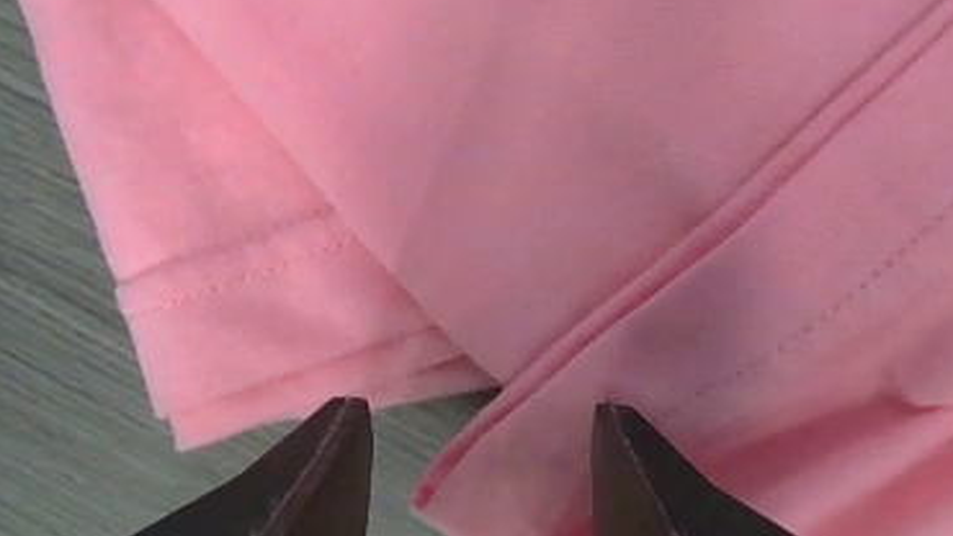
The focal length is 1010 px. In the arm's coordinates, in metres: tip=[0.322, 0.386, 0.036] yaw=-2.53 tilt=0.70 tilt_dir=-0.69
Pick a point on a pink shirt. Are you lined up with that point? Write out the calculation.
Pink shirt: pixel (696, 1)
Where the gripper would land if lowered straight down: (481, 420)
Gap right in the image ≈ 0.029 m
Gap up in the image ≈ 0.062 m
Image right, in the arm's axes = (cos(yaw), sin(yaw)) = (cos(-2.53), sin(-2.53)) = (-0.819, -0.574)
Image up, in the arm's axes = (-sin(yaw), cos(yaw)) = (0.574, -0.819)
Move = gap right × image right + gap up × image up = 0.029 × (-0.819, -0.574) + 0.062 × (0.574, -0.819) = (0.012, -0.067) m
New position = tip + move = (0.322, 0.386) + (0.012, -0.067) = (0.334, 0.319) m
Distance to move = √(0.012² + (-0.067)²) = 0.068 m
Lined up (within 0.02 m)? 0.068 ≥ 0.02, so no
